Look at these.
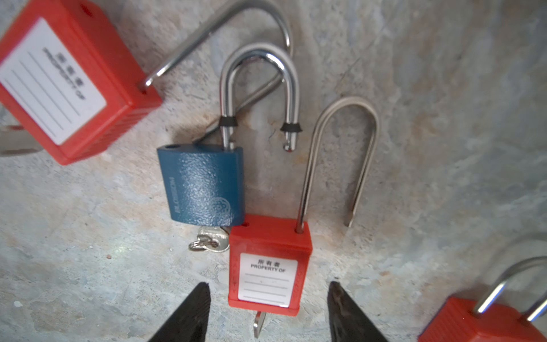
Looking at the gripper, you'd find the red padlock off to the right in this shot.
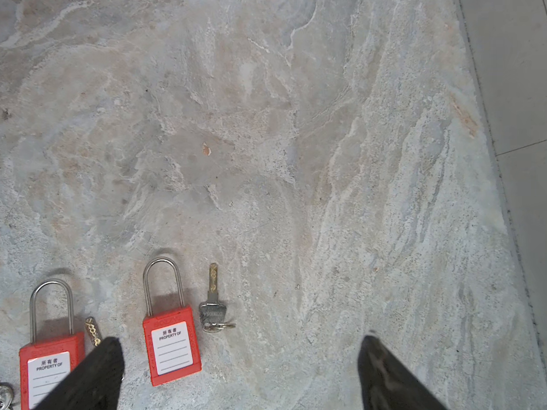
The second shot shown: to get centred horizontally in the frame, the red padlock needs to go right.
